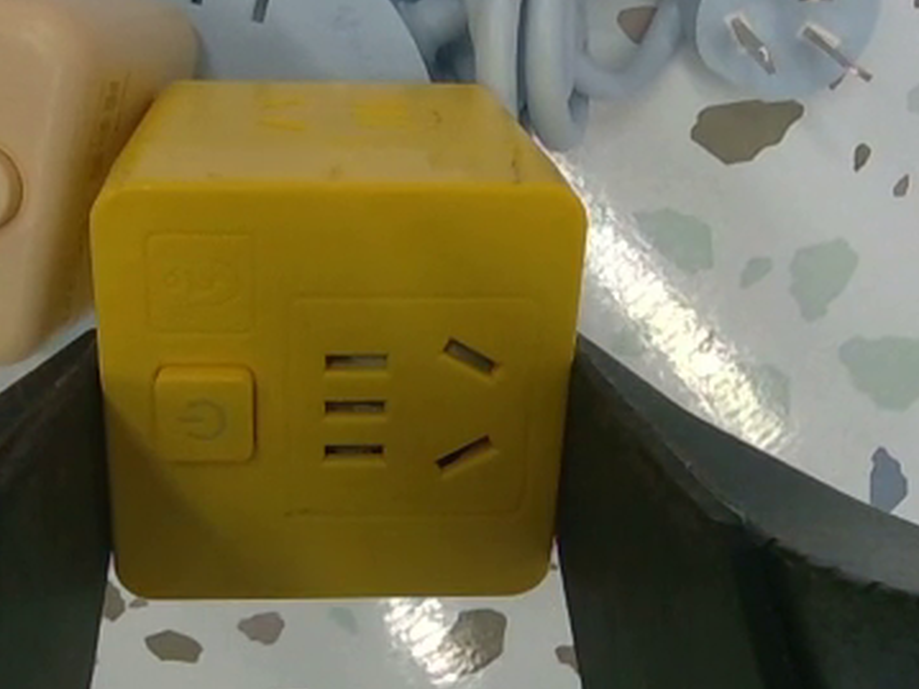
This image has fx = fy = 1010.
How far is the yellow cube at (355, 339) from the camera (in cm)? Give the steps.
Real size ≈ 5.7 cm
Edge pixels: (101, 339), (572, 339)
Size in pixels = 572 − 101 = 471 px
Distance from the camera = focal length × real size / size in pixels = 1010 × 5.7 / 471 = 12.2 cm
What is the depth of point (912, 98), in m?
0.227
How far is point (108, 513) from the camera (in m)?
0.130
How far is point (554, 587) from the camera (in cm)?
24.5
